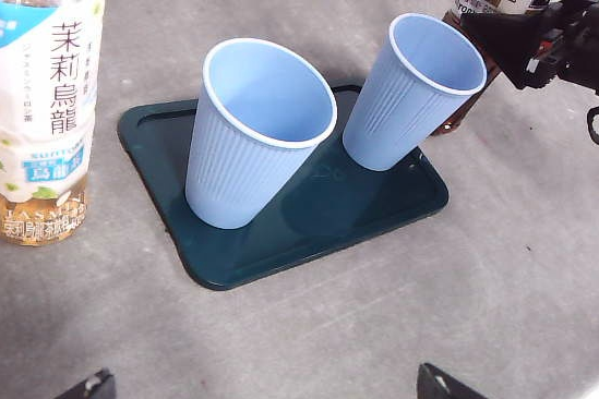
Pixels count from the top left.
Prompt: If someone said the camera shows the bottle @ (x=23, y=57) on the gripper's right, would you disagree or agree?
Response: disagree

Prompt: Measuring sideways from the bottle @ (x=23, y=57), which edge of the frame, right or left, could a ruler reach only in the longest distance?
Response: right

